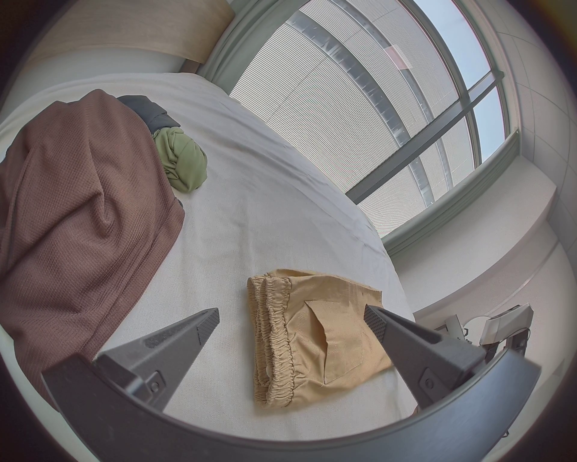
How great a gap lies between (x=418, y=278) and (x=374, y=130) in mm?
1695

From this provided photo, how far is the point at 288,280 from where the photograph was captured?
0.178 meters

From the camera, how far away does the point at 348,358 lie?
0.609 ft

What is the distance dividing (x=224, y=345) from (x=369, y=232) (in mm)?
1143

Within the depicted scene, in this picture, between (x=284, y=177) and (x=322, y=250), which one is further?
(x=284, y=177)

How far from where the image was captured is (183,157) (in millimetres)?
197

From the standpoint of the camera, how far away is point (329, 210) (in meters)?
0.648

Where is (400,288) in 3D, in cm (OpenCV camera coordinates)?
(76.1, 38.6, 88.2)

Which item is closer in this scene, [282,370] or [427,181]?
[282,370]

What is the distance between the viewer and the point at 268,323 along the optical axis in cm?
14.9

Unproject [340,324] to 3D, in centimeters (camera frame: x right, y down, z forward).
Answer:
(8.5, 15.2, 22.7)

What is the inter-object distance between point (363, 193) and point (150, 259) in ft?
4.986

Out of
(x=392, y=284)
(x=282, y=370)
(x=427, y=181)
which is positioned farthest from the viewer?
(x=427, y=181)

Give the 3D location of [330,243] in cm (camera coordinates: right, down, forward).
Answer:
(12.6, 3.5, 46.0)

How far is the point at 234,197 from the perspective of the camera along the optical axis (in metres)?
0.286

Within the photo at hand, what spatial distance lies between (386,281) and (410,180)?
45.91 inches

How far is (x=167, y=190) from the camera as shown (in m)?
0.174

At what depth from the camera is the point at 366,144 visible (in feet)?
3.702

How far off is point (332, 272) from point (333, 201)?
513mm

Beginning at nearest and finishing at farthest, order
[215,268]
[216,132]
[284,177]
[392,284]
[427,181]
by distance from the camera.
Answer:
[215,268] → [216,132] → [284,177] → [392,284] → [427,181]

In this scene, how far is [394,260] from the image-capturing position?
178.9 cm

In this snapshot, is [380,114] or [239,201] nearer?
[239,201]

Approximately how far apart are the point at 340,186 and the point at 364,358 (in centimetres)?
142.5
